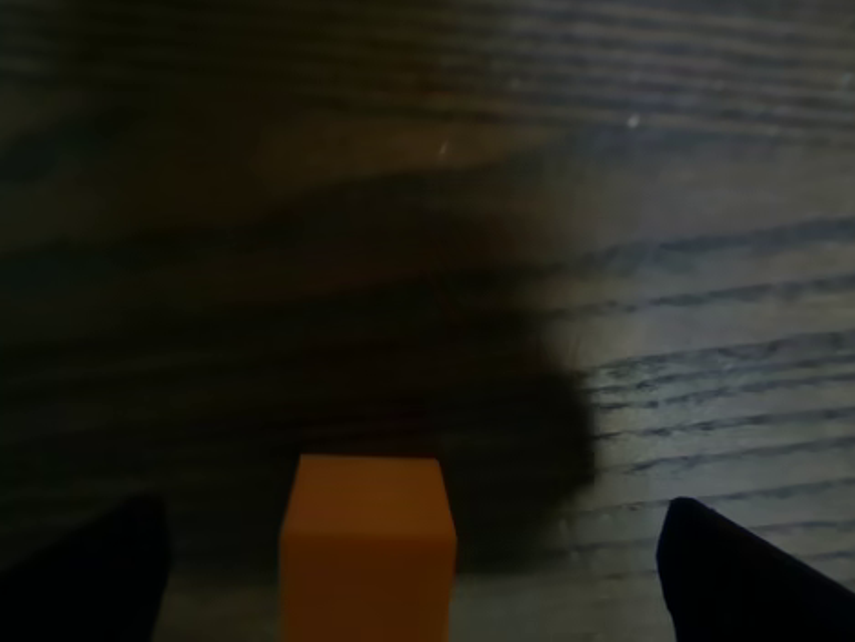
[request] Fingertips to the orange cube seen at (367, 544): how far?
[reply] 0.017m
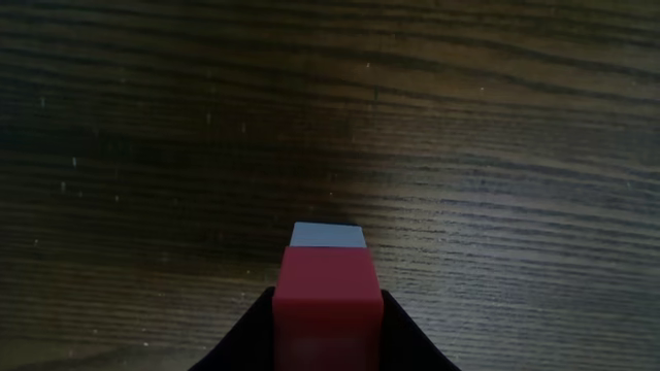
[request] Fingertips to the red cube seen at (329, 294): how far?
[reply] 0.017m
